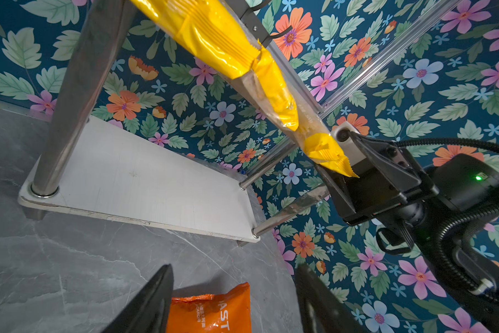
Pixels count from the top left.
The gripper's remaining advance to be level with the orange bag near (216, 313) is 5in.
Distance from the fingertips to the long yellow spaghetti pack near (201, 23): 5in.
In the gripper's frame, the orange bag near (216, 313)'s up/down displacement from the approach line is 11in down.
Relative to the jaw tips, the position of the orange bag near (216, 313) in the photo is lower.
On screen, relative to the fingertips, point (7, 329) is lower.
